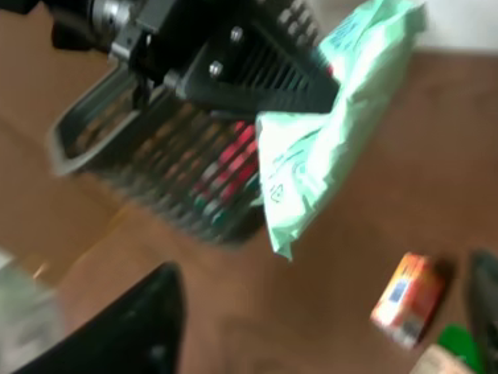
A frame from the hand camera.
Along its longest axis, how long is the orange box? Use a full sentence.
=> Measured along its longest side, the orange box is about 8.3 centimetres.
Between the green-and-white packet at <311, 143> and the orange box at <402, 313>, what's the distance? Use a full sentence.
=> Measured point to point, the green-and-white packet at <311, 143> and the orange box at <402, 313> are 28.3 centimetres apart.
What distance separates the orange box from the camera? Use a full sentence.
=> The picture puts the orange box at a depth of 41.0 centimetres.
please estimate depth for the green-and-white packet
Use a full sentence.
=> Seen from the camera, the green-and-white packet lies at a depth of 19.9 centimetres.
